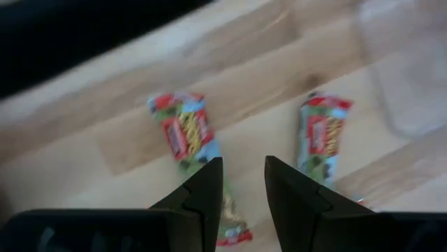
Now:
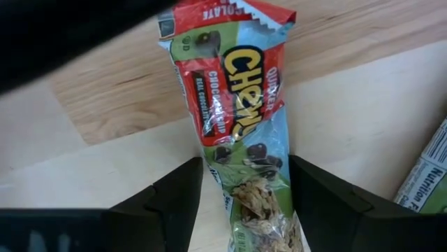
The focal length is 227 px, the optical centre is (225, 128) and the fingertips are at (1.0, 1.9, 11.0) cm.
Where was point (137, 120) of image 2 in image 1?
[143, 156]
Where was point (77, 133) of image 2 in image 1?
[109, 167]
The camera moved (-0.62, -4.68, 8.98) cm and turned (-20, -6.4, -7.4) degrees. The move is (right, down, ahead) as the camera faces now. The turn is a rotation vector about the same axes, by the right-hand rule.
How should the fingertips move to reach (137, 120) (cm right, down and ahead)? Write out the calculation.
In image 1: (143, 156)
Lens distortion: small
Without the rotation = (143, 156) rotated by (20, 6.4, 7.4) degrees = (171, 67)
Parallax in y = 67 - 120 = -53 px
Pixels from centre = 67 - 128 = -61 px
Depth = (focal length · move down - pixels from centre · move ahead) / parallax = (227 · (-4.68) - (-61) · 8.98) / (-53) = (-1062.36 - (-547.78)) / (-53) = -514.58 / (-53) = 9.7 cm
Right of the camera = (x - centre x) · depth / focal length = (137 - 225) · 9.7 / 227 = -3.8 cm
Down from the camera = (y - centre y) · depth / focal length = (120 - 128) · 9.7 / 227 = -0.3 cm
From the fingertips = (right, down, depth) - fingertips = (-3.8, -0.3, 9.7) - (1.0, 1.9, 11.0) = (-4.8, -2.2, -1.3) cm
Between the fingers? no
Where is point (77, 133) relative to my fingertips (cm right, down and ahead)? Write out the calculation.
In image 1: (109, 167)
Lens distortion: small
Without the rotation = (109, 167) rotated by (20, 6.4, 7.4) degrees = (140, 74)
Parallax in x = 140 - 77 = 63 px
Pixels from centre = 140 - 225 = -85 px
Depth = (focal length · move right - pixels from centre · move ahead) / parallax = (227 · (-0.62) - (-85) · 8.98) / 63 = (-140.74 - (-763.3)) / 63 = 622.56 / 63 = 9.9 cm
Right of the camera = (x - centre x) · depth / focal length = (77 - 225) · 9.9 / 227 = -6.5 cm
Down from the camera = (y - centre y) · depth / focal length = (133 - 128) · 9.9 / 227 = 0.2 cm
From the fingertips = (right, down, depth) - fingertips = (-6.5, 0.2, 9.9) - (1.0, 1.9, 11.0) = (-7.5, -1.7, -1.1) cm
Between the fingers? no
